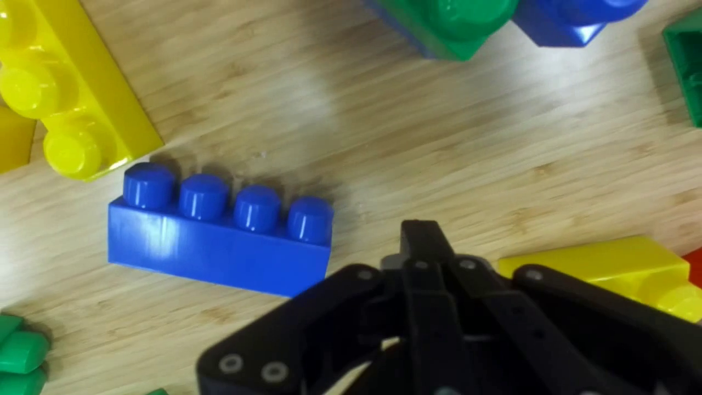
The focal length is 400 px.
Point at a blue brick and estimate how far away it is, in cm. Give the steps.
Position in the image: (179, 235)
Endpoints: (109, 208), (330, 252)
Apparent size = √((330 - 109)² + (252 - 208)²) = 225 px
True size ≈ 12.5 cm
Distance from the camera = focal length · true size / apparent size = 400 · 12.5 / 225 = 22.2 cm
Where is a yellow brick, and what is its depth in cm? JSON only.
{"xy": [64, 88], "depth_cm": 18.6}
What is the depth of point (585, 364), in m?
0.076
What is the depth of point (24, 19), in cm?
17.9
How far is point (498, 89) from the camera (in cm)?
23.1
